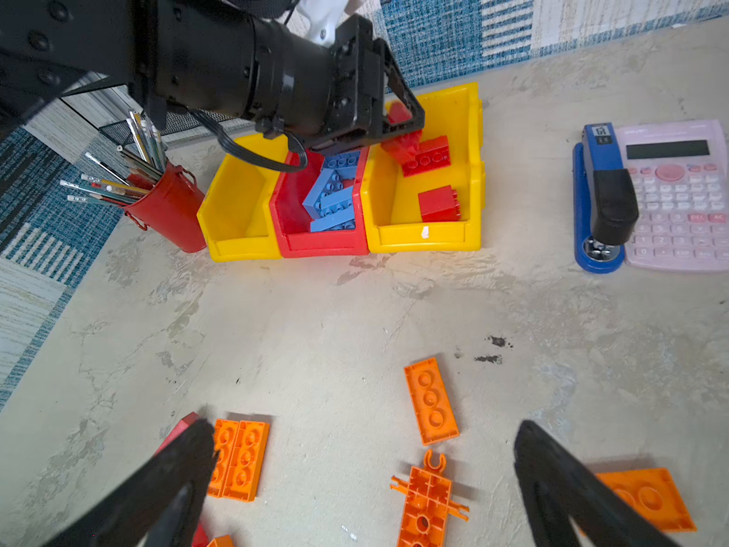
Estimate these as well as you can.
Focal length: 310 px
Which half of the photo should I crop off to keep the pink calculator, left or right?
Left

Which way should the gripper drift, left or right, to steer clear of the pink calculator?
Left

